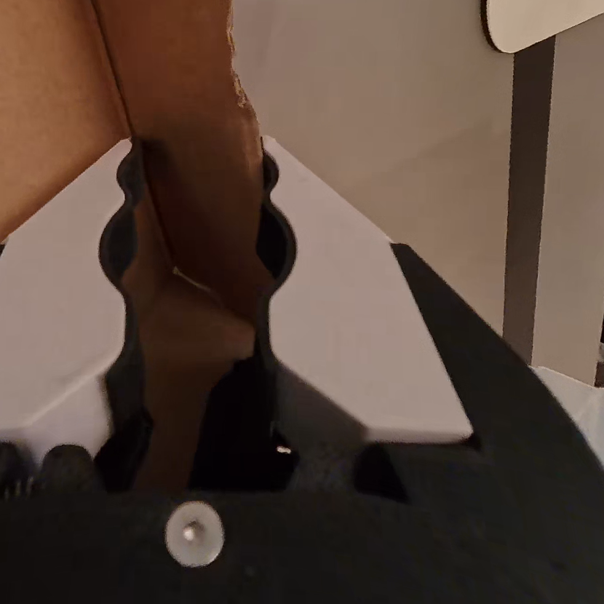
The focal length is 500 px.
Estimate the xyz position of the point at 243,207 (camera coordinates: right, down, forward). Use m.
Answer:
(-0.016, -0.025, 0.128)

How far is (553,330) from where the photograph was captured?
48.6cm

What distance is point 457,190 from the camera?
292mm

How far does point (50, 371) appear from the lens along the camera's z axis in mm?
68

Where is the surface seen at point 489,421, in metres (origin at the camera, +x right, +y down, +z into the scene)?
(0.023, 0.014, 0.075)

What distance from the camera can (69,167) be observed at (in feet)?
0.374

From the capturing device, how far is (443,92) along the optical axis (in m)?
0.249

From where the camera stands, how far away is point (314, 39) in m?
0.178

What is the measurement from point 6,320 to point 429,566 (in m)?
0.062

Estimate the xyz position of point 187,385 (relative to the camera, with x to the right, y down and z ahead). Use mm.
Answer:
(-32, 22, 140)

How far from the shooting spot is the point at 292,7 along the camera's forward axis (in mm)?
164

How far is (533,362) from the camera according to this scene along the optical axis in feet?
1.566

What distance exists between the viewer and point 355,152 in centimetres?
22.0
